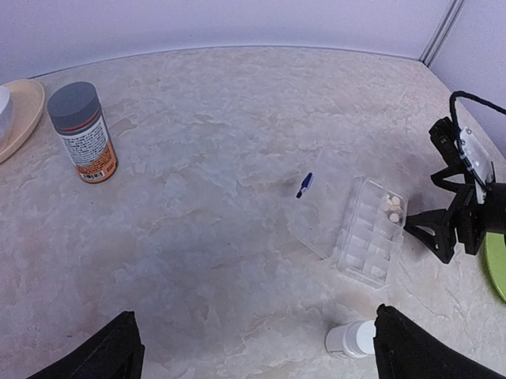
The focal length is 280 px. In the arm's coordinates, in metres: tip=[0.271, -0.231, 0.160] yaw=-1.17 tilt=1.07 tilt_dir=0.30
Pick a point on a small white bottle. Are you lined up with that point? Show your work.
Small white bottle: pixel (350, 339)
Going straight down, the gripper lands at: (227, 347)
Gap right in the picture ≈ 0.092 m
Gap up in the picture ≈ -0.002 m
Picture right, in the arm's axes = (cos(yaw), sin(yaw)) = (cos(-1.17), sin(-1.17)) = (0.390, -0.921)
Picture up, in the arm's axes = (-sin(yaw), cos(yaw)) = (0.921, 0.390)
Move = gap right · picture right + gap up · picture up = 0.092 · (0.390, -0.921) + (-0.002) · (0.921, 0.390) = (0.034, -0.086) m
Target = tip + move = (0.271, -0.231) + (0.034, -0.086) = (0.305, -0.317) m
Distance to move = √(0.034² + (-0.086)²) = 0.092 m
Lined up (within 0.02 m)? 0.092 ≥ 0.02, so no
